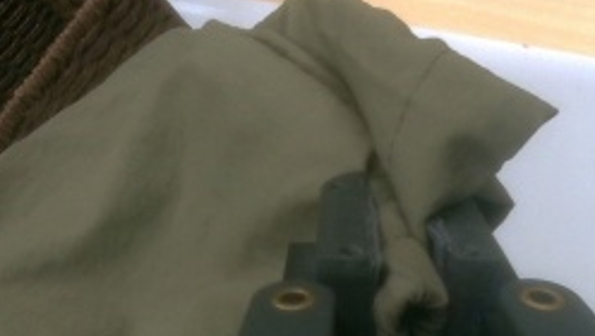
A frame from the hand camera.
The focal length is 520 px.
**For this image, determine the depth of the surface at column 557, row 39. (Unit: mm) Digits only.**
320

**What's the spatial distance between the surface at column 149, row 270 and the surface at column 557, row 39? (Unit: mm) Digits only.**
298

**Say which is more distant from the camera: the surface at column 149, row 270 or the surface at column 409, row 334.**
surface at column 149, row 270

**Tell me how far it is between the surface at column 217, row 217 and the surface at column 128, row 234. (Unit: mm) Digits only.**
29

